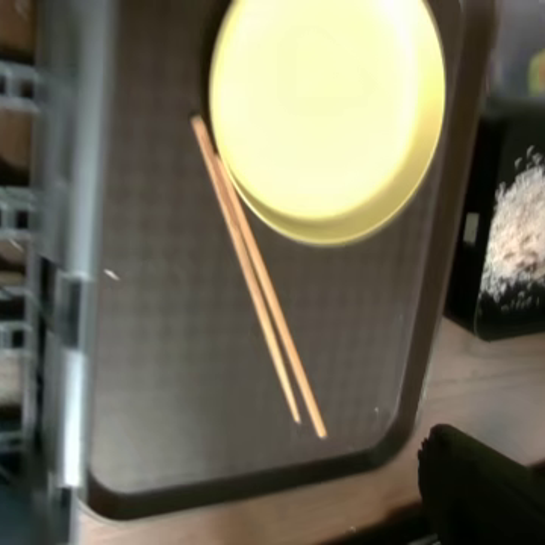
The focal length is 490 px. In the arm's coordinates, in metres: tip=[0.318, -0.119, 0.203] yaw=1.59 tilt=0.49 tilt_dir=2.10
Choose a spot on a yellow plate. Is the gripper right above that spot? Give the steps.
Yellow plate: at (329, 112)
Spot straight below the gripper: (77, 296)
Error right in the picture ≈ 0.190 m
Error up in the picture ≈ 0.087 m
Picture right, in the arm's axes = (cos(yaw), sin(yaw)) = (cos(1.59), sin(1.59)) = (-0.019, 1.000)
Picture up, in the arm's axes = (-sin(yaw), cos(yaw)) = (-1.000, -0.019)
Move = error right × picture right + error up × picture up = 0.190 × (-0.019, 1.000) + 0.087 × (-1.000, -0.019) = (-0.091, 0.188) m
Goal = tip + move = (0.318, -0.119) + (-0.091, 0.188) = (0.227, 0.069) m
Length of the move = √((-0.091)² + 0.188²) = 0.209 m
Lined up (within 0.02 m)? 0.209 ≥ 0.02, so no
